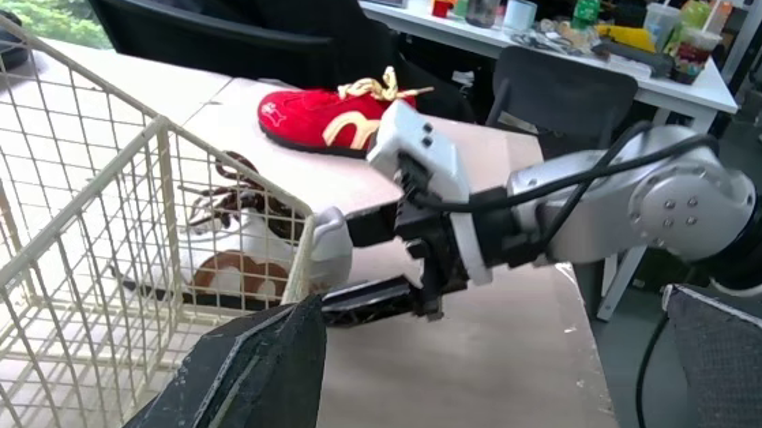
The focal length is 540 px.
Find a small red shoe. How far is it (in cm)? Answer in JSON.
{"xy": [322, 121], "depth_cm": 51.5}
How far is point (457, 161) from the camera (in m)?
0.278
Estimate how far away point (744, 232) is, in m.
0.284
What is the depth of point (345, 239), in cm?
32.3
